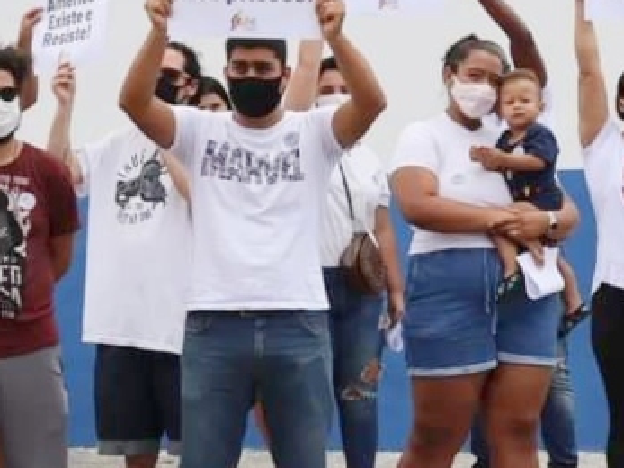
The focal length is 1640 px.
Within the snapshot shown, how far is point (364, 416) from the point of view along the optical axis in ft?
23.6

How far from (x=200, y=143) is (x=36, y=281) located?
27.3 inches

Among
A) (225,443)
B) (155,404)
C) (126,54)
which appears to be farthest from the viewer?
(126,54)

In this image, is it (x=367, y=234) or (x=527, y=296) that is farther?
(x=367, y=234)

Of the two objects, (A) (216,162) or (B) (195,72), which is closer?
(A) (216,162)

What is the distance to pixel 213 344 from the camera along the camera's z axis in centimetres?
521

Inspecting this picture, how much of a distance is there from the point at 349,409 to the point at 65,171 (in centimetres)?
216

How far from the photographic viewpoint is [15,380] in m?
5.30

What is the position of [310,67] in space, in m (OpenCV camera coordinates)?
(-0.01, -0.59, 5.83)

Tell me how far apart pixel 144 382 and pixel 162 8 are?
6.15 ft

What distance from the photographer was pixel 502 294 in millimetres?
5500

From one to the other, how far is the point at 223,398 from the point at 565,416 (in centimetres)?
248

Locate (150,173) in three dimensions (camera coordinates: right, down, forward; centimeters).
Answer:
(-65, -24, 655)

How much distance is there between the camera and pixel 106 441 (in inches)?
262

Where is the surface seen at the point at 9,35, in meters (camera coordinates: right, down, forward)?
(-1.78, -1.17, 9.69)

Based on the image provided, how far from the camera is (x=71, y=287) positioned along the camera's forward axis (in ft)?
31.1

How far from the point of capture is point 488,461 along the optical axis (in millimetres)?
7429

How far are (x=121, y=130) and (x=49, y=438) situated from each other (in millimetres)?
1817

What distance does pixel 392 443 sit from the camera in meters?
9.31

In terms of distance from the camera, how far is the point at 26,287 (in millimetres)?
5271

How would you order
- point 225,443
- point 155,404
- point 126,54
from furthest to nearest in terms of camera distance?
point 126,54 → point 155,404 → point 225,443

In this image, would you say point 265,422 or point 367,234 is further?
point 367,234

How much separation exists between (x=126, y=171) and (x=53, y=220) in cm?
121
